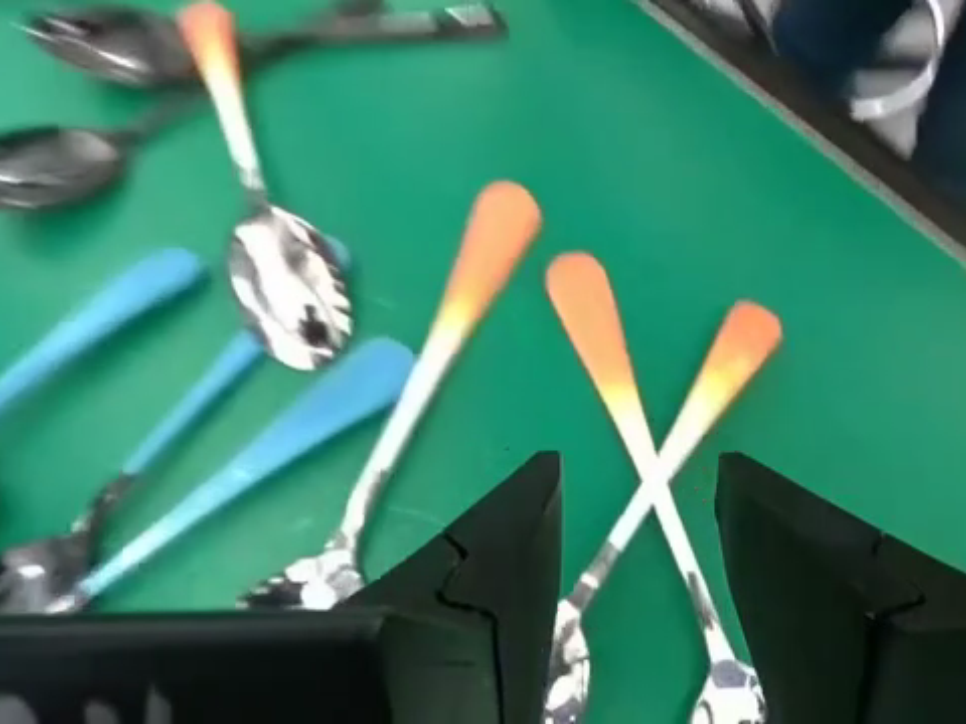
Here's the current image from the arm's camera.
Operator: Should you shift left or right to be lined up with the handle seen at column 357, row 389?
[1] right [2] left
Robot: 2
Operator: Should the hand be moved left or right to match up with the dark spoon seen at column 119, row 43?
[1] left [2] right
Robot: 1
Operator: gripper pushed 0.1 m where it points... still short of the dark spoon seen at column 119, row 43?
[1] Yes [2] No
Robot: 1
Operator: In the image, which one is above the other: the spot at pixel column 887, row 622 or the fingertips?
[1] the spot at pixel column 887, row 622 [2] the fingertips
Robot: 2
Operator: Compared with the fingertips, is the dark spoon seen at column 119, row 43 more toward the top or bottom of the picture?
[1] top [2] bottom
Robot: 1
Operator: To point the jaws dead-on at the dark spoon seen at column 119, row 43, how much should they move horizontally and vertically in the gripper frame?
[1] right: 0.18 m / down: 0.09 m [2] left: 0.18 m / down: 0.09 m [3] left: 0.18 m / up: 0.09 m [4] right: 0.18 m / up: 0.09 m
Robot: 3
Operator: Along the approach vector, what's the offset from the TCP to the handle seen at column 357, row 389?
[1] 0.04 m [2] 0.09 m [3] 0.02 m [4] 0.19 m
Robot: 2
